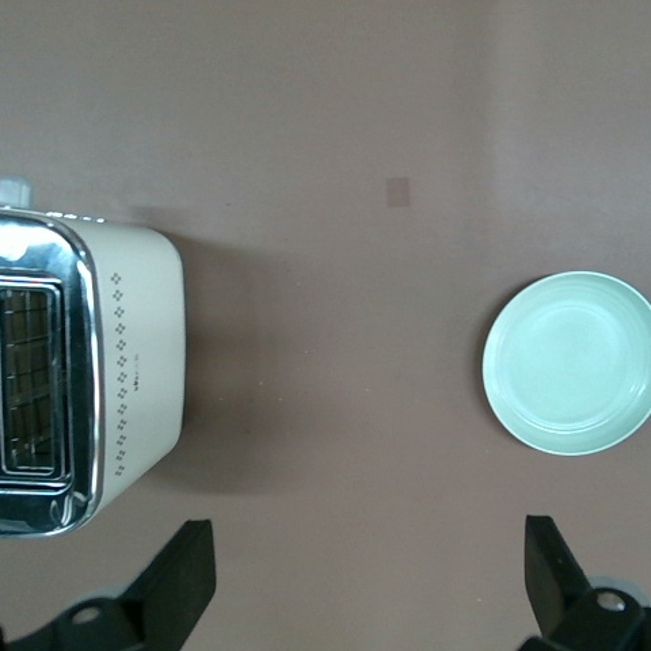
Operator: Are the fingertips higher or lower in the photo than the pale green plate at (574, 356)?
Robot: lower
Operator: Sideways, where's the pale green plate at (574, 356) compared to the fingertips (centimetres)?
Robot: 19.2 centimetres to the right
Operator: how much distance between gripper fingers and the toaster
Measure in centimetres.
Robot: 32.0 centimetres
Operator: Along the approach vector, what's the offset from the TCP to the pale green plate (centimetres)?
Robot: 40.6 centimetres
